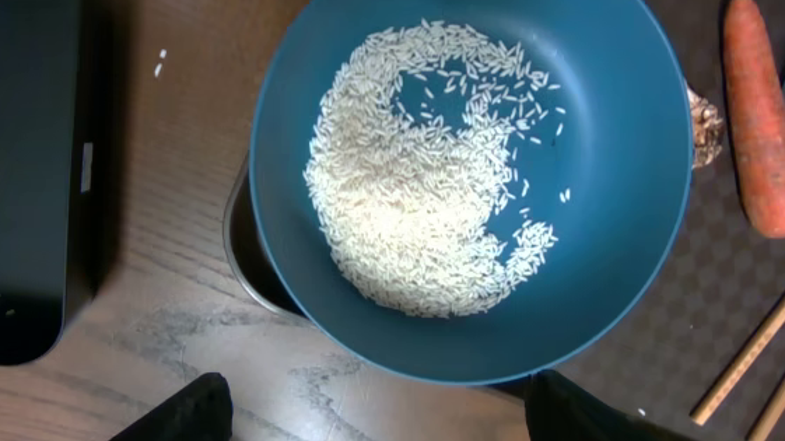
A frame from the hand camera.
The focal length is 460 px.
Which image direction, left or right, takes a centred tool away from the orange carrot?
Left.
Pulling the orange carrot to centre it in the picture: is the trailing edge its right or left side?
Right.
